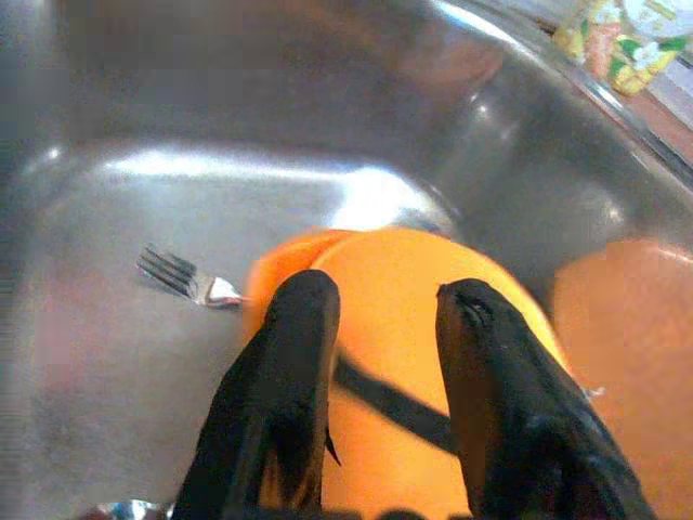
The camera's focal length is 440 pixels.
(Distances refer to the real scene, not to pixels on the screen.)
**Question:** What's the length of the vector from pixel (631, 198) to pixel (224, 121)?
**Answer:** I get 10.2 inches.

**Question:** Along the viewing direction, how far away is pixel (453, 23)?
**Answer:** Pixel (453, 23) sits about 11.3 inches away.

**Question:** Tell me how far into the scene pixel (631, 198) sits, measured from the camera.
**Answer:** It's 10.5 inches away.

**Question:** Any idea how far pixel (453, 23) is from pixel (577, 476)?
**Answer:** Best guess: 11.7 inches.

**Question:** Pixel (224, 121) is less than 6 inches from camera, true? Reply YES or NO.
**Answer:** NO.

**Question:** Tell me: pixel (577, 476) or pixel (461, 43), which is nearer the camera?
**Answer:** It looks like pixel (577, 476) is nearer.

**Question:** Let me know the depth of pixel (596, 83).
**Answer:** Maybe 11.7 inches.

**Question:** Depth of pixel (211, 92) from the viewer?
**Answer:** About 10.6 inches.

